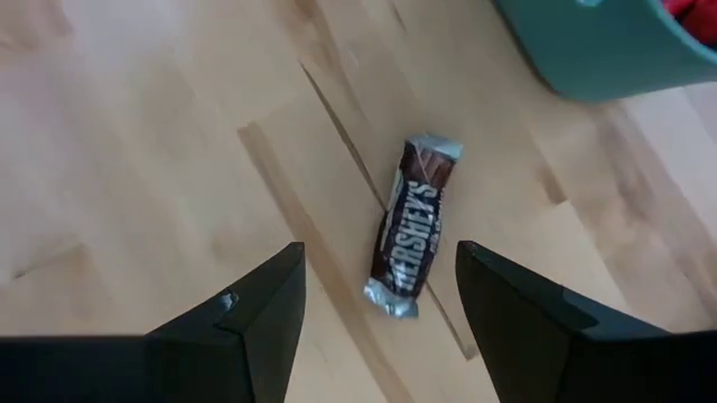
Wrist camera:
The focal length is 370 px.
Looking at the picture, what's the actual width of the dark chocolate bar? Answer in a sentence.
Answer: The dark chocolate bar is roughly 2.6 centimetres across.
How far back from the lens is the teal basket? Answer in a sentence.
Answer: In this image, the depth of the teal basket is roughly 13.5 centimetres.
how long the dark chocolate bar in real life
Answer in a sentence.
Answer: The longest measurement of the dark chocolate bar is around 8.7 centimetres.
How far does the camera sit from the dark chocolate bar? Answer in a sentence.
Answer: The z-distance from the camera to the dark chocolate bar is 16.7 centimetres.
